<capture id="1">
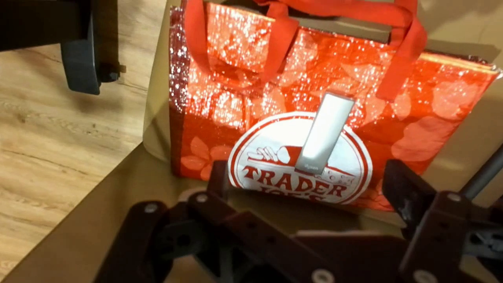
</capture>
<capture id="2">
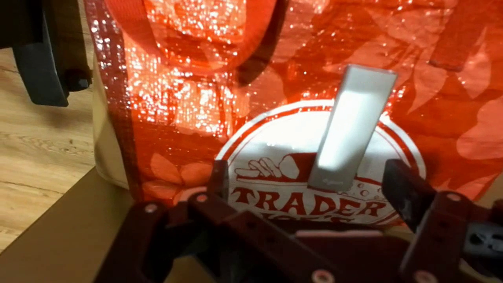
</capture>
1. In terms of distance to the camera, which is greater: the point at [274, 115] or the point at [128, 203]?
The point at [128, 203].
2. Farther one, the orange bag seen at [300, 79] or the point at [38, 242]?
The point at [38, 242].
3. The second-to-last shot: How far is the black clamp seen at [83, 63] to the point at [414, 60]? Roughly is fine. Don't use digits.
Seventy-two centimetres.
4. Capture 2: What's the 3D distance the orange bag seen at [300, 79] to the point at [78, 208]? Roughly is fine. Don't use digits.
Twenty-one centimetres.
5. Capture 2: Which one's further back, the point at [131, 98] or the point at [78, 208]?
The point at [78, 208].
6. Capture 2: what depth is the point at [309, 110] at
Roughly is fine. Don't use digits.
Nineteen centimetres.
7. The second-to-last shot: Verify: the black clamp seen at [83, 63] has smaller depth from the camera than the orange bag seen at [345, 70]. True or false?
False.
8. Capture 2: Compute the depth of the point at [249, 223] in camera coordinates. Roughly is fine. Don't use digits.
Nine centimetres.
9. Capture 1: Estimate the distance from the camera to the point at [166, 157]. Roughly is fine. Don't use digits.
Thirty-six centimetres.
